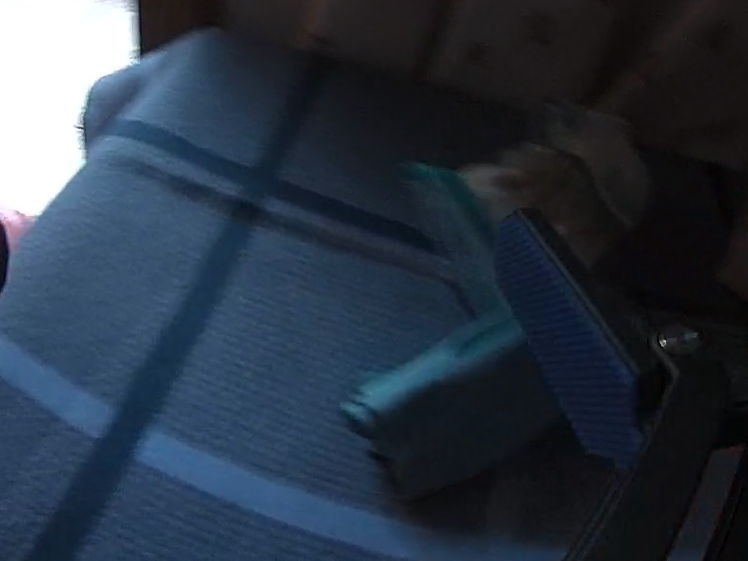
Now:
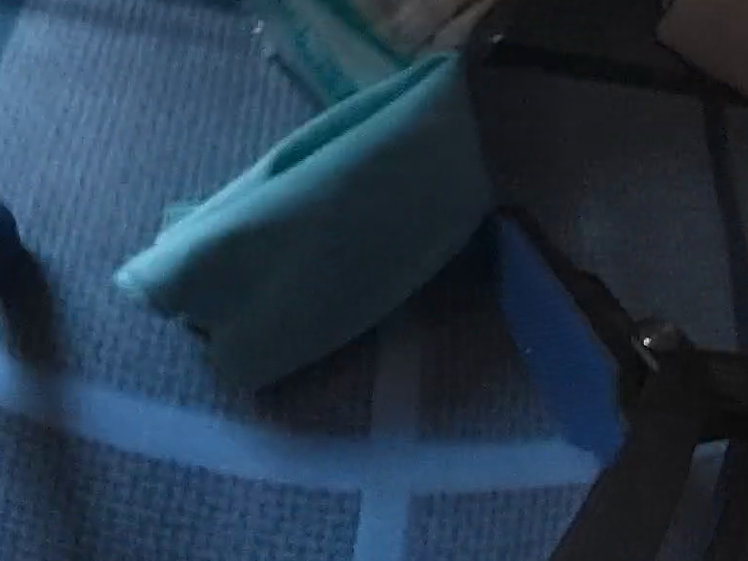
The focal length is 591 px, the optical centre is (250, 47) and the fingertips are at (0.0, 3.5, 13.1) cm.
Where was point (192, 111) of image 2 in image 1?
[386, 311]
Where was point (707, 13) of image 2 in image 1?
out of view
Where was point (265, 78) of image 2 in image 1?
[441, 295]
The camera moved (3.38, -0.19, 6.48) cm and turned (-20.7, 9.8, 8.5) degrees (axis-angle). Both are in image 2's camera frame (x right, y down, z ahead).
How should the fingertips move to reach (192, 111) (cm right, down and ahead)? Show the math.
Match in image 1: (386, 311)
Lens distortion: too large to triangulate
Depth by eye ≈ 14.8 cm
Right of the camera = (x - centre x) * depth / focal length = (192 - 250) * 14.8 / 591 = -1.5 cm
Down from the camera = (y - centre y) * depth / focal length = (111 - 47) * 14.8 / 591 = 1.6 cm
Offset = (right, down, depth) - fingertips = (-1.5, 1.6, 14.8) - (0.0, 3.5, 13.1) = (-1.5, -1.9, 1.7) cm
Would closing now pinch that exact spot? no
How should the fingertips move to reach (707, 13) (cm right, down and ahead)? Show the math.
Match in image 1: out of view, so can't triangulate
Depth by eye ≈ 14.2 cm
Right of the camera ≈ 14.2 cm
Down from the camera ≈ -1.0 cm
Offset = (right, down, depth) - fingertips = (14.2, -1.0, 14.2) - (0.0, 3.5, 13.1) = (14.2, -4.5, 1.1) cm
Would closing now pinch that exact spot? no
